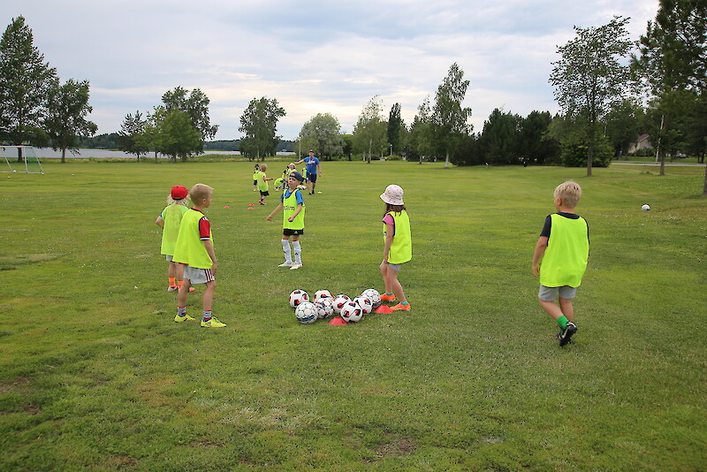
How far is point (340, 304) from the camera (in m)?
7.059
